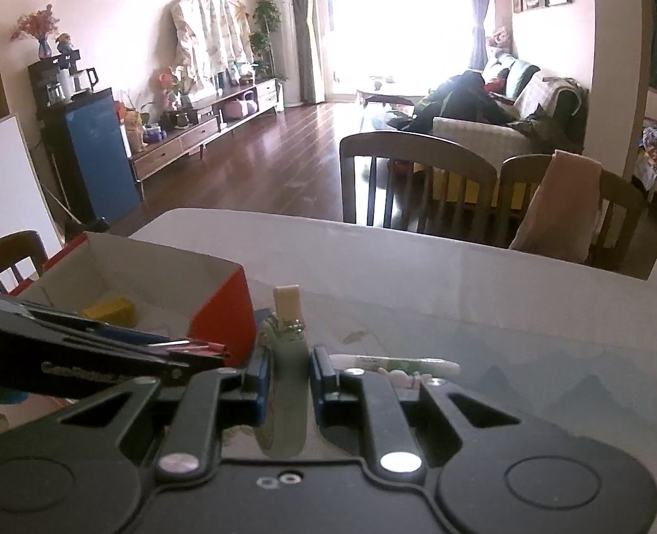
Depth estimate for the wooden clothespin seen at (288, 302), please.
Around 0.14 m
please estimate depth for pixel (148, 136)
Around 2.57 m
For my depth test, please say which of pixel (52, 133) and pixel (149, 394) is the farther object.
Pixel (52, 133)
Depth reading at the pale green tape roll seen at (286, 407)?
Around 0.13 m
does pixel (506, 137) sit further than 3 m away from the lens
No
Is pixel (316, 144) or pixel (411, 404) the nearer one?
Pixel (411, 404)
